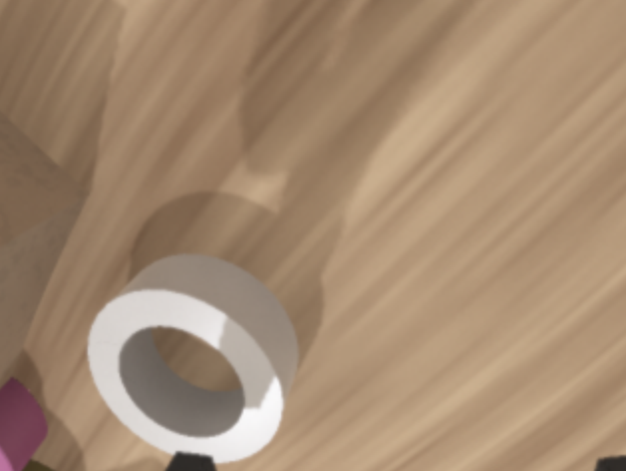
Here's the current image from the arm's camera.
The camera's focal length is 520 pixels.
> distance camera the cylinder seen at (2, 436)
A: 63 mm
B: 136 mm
B
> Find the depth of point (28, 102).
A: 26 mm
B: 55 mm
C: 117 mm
C
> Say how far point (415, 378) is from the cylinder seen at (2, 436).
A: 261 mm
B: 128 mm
B
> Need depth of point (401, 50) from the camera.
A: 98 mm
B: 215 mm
A
